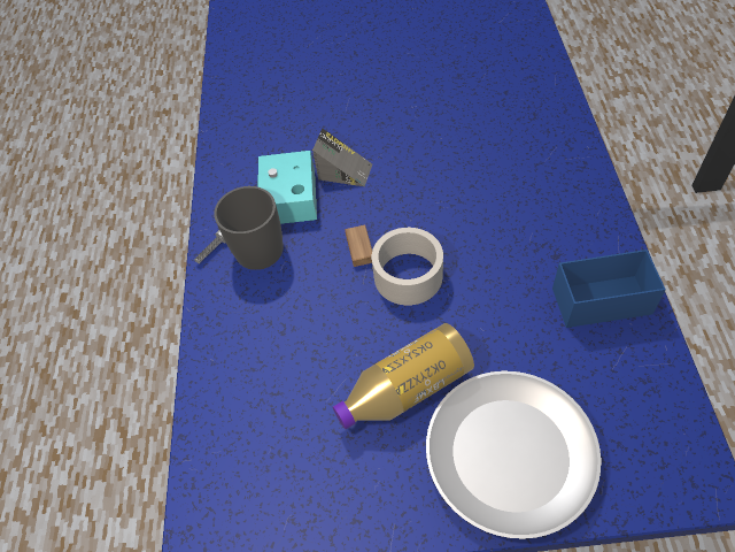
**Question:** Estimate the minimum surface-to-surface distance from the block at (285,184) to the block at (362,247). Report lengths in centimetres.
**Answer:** 5.4

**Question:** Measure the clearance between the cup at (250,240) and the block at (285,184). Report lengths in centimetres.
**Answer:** 0.6

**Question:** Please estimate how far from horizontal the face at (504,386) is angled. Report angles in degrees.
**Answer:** 28

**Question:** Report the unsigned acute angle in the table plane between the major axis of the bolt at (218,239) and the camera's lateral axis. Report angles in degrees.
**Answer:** 54

